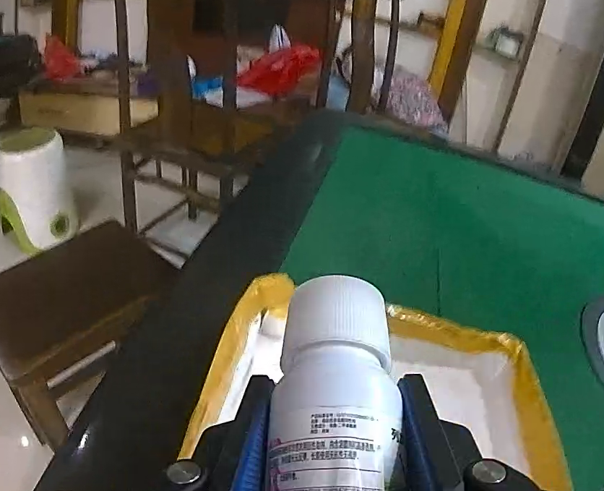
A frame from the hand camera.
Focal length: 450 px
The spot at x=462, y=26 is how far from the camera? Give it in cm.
177.0 centimetres, roughly.
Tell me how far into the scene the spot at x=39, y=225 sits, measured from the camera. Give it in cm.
About 135.2 centimetres.
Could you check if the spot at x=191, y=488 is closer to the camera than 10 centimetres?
Yes
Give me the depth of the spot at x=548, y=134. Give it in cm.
Around 198.3 centimetres.
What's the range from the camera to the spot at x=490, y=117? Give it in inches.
Maybe 78.7 inches.
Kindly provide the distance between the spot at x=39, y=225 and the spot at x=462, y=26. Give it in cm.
Looks like 191.3 centimetres.
